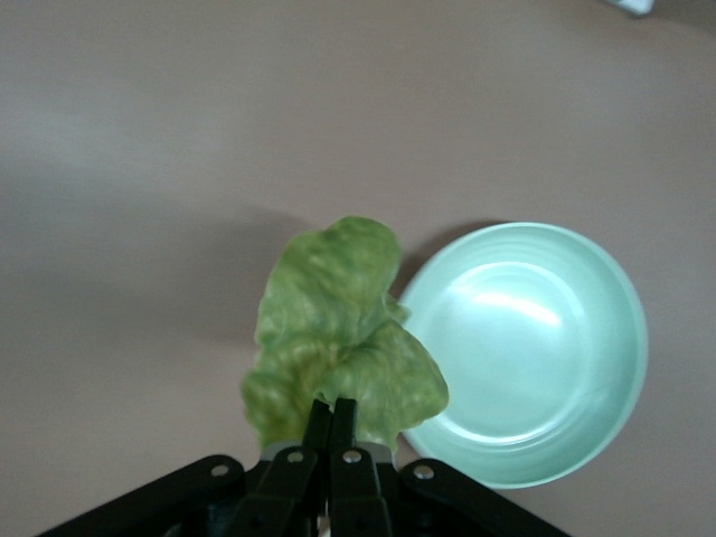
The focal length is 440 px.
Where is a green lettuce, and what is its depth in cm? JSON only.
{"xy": [331, 338], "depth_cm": 16.0}
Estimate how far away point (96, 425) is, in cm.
30.1
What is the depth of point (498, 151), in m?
0.327
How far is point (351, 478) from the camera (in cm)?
10.7
